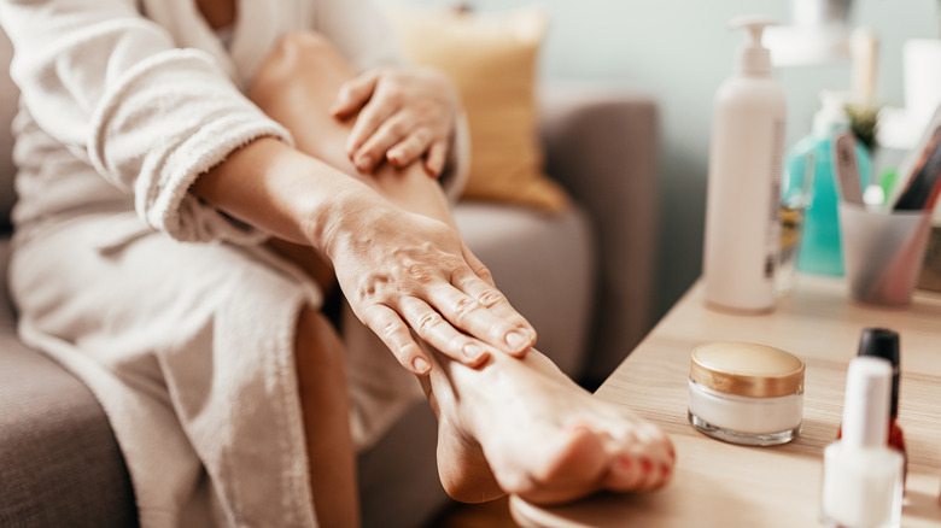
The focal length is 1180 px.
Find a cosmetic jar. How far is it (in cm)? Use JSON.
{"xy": [746, 393], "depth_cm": 67.2}
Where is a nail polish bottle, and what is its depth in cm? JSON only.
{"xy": [892, 355], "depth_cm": 63.7}
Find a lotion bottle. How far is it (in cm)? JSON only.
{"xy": [744, 181], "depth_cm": 89.1}
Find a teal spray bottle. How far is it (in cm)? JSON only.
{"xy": [824, 186], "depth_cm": 104.1}
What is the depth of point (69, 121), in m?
0.94
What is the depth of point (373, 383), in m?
1.07
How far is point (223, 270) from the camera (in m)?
0.96
